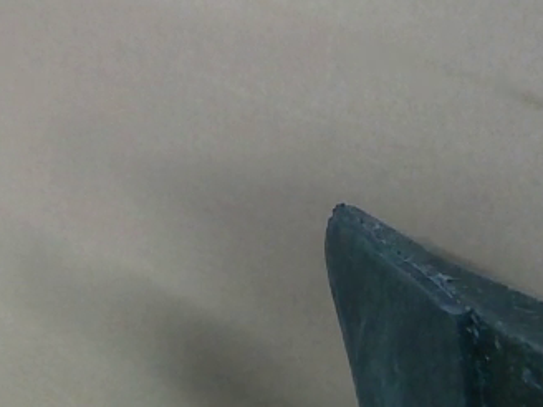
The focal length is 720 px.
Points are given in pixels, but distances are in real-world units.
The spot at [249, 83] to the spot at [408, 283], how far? 4.0 in
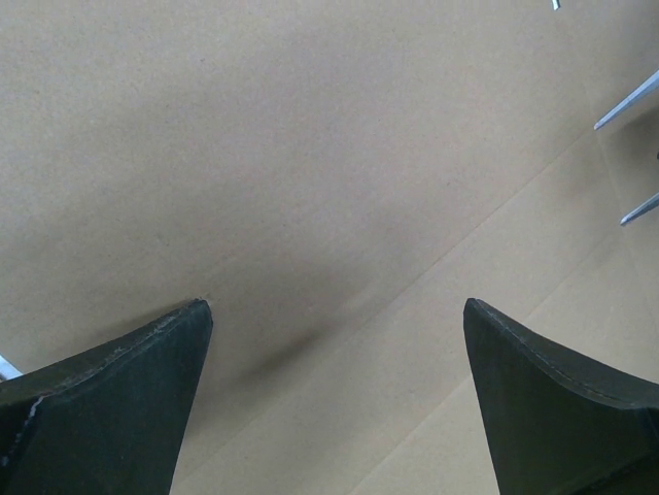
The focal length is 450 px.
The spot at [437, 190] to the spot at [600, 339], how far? 5.9 in
